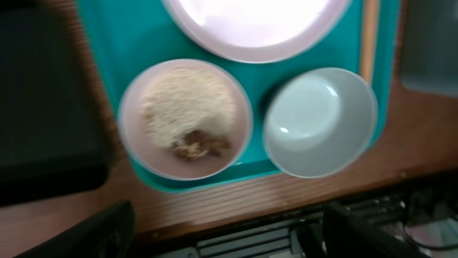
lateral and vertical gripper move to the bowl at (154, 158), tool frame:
Left: 0.078 metres; down: 0.061 metres.
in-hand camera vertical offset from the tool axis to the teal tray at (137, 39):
Up: 0.051 metres.
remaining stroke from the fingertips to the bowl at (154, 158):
0.134 metres.
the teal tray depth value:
0.227 metres.
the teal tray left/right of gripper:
Left.
